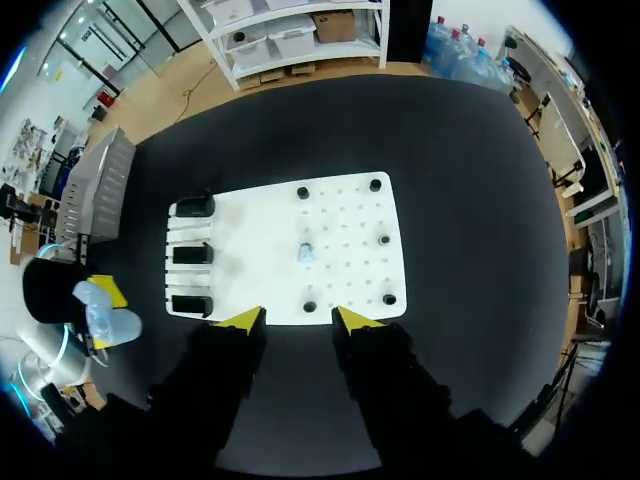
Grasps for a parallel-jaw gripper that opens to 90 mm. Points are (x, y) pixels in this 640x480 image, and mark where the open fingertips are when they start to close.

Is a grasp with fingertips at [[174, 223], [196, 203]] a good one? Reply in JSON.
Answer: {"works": false, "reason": "finger_hits_object"}

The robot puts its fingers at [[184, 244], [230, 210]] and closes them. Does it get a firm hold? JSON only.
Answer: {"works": false, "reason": "slips"}

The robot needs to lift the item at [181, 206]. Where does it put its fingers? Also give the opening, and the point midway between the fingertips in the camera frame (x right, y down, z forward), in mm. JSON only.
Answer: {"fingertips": [[198, 227], [202, 192]], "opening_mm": 47, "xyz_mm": [-136, -30, 244]}

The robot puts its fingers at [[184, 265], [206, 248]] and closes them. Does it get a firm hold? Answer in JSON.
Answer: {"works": false, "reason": "too_narrow"}

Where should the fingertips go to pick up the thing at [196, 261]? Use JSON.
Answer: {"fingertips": [[198, 239], [198, 274]]}

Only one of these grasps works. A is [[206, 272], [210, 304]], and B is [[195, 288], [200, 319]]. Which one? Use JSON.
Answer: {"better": "B", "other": "finger_hits_object"}

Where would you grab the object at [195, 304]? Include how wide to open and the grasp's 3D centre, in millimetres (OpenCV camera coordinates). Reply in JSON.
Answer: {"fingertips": [[196, 286], [197, 320]], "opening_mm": 42, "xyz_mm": [-133, 85, 221]}

